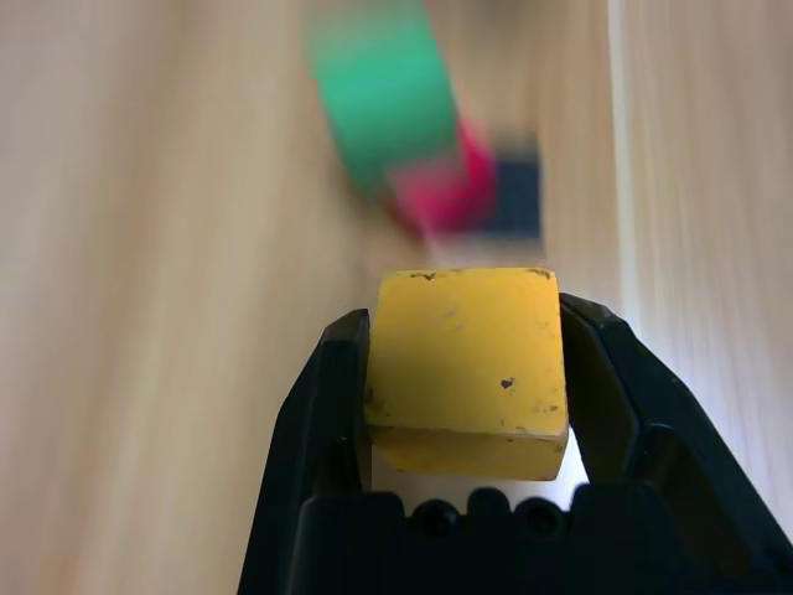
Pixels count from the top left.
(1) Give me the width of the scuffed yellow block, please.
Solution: ~3.9 cm
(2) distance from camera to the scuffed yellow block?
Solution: ~10.0 cm
